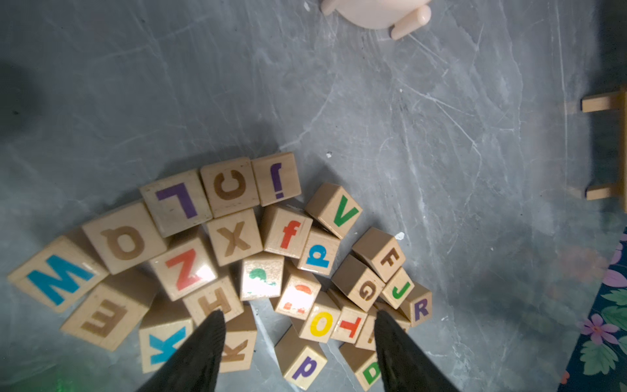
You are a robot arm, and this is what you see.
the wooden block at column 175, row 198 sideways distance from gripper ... 73 millimeters left
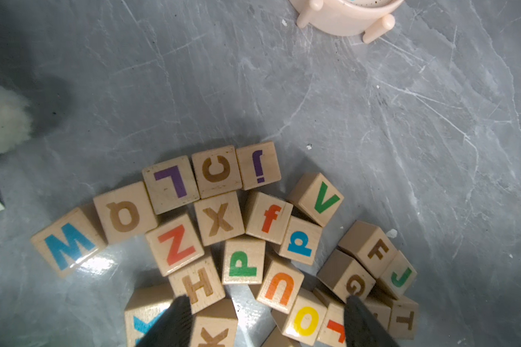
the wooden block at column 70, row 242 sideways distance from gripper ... 118 millimeters left
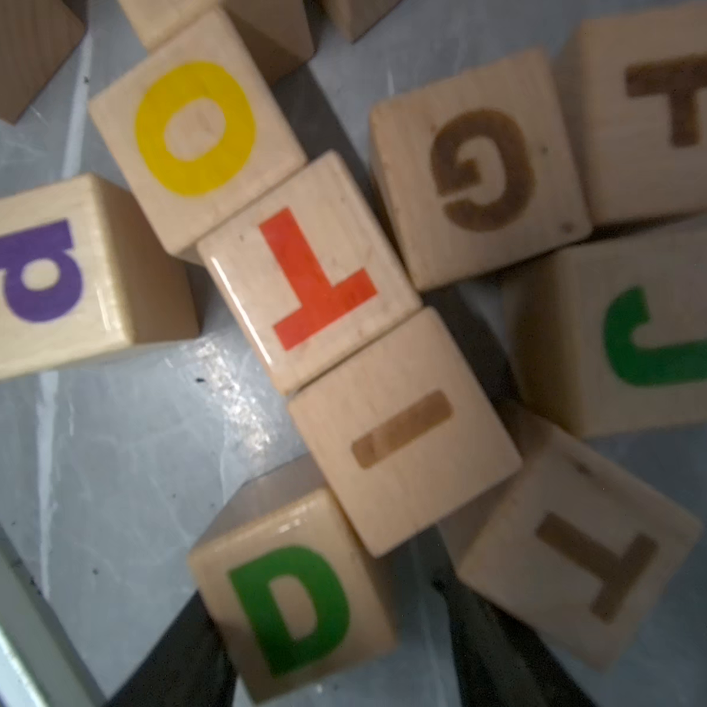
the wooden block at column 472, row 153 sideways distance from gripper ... 21 millimeters right
